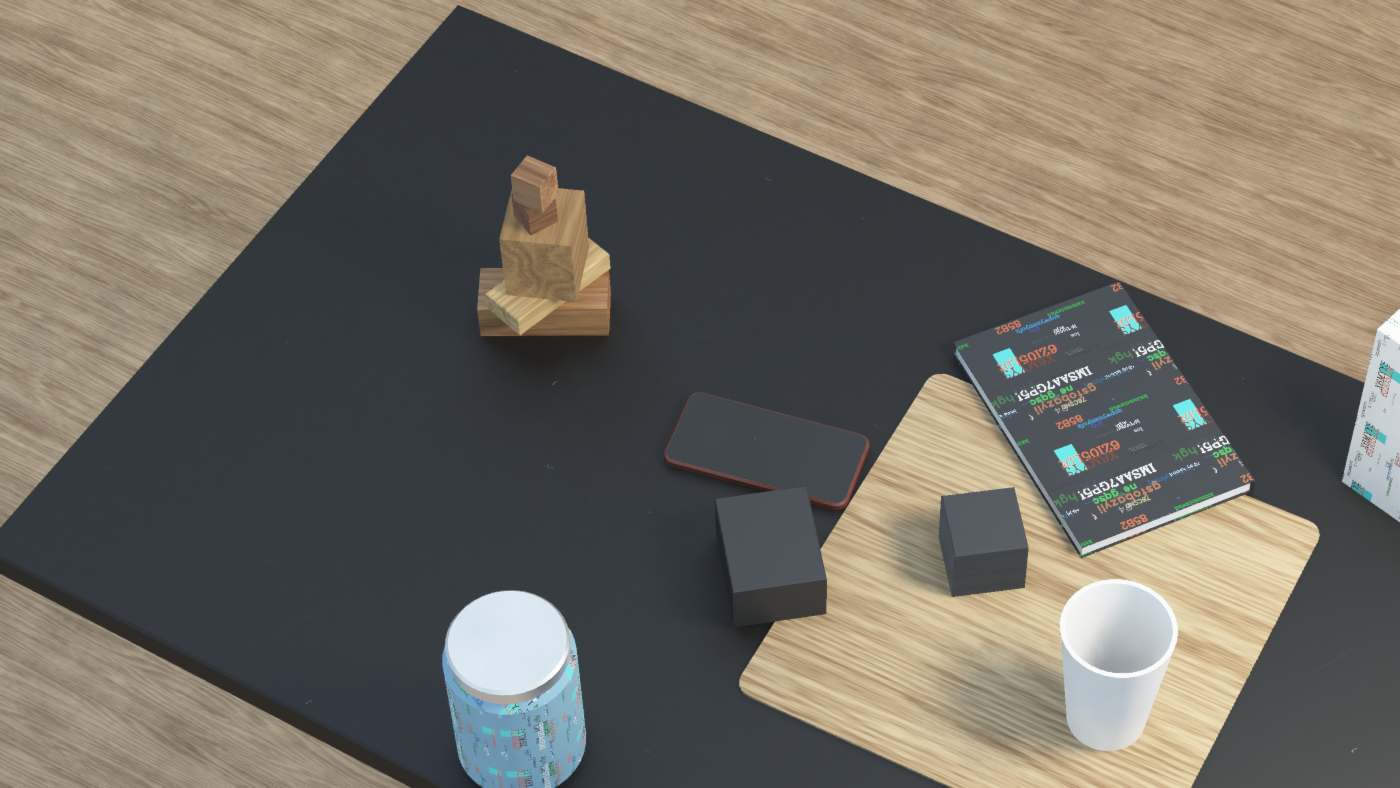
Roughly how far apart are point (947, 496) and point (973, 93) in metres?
1.272

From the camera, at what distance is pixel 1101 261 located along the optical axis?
321.7 centimetres

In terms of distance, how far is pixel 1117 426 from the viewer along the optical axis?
7.374ft

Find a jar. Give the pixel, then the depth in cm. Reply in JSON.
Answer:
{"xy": [514, 691], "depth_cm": 198.8}

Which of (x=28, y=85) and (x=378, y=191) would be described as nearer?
(x=378, y=191)

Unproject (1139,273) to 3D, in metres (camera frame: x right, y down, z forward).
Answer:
(0.457, -0.125, 3.206)

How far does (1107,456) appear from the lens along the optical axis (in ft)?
7.320

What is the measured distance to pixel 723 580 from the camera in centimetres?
219.4

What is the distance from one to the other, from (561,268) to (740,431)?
178mm

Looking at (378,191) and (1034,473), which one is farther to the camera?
(378,191)

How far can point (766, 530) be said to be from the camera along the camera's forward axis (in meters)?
2.162

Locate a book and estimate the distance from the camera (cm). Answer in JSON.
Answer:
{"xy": [1102, 419], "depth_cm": 225.2}

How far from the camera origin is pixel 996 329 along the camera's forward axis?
2306mm

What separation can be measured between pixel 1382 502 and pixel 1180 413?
0.158 m

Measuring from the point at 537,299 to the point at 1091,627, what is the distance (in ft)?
1.628

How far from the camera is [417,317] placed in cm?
234.9

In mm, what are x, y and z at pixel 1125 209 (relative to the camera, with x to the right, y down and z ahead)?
(450, -195, 3259)

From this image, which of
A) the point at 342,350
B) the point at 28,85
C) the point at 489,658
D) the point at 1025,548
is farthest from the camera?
the point at 28,85

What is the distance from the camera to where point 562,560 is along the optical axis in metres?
2.209
